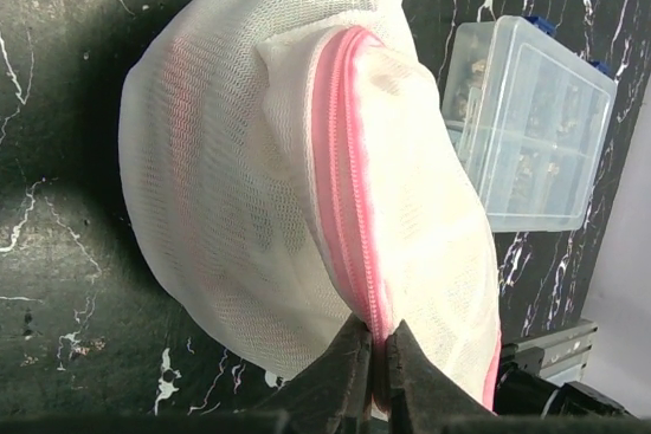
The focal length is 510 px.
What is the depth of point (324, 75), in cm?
13.1
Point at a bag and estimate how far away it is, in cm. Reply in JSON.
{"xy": [305, 209], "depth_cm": 13.2}
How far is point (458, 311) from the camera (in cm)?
17.5
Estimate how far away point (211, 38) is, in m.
0.16
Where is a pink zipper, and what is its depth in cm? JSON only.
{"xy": [345, 207], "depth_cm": 12.8}
